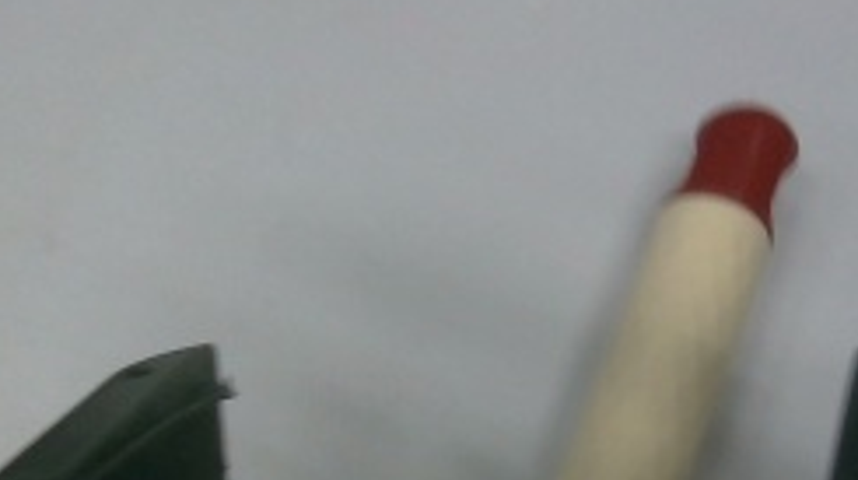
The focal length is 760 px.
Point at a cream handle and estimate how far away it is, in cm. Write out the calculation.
Position in the image: (639, 418)
Endpoints: (575, 428), (692, 474)
Apparent span = √((692 − 575)² + (474 − 428)²) = 126 px
Actual span ≈ 2.2 cm
Distance = focal length × actual span / apparent span = 760 × 2.2 / 126 = 13.3 cm
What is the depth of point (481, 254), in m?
0.171
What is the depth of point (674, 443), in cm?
13.4
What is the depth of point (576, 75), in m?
0.197
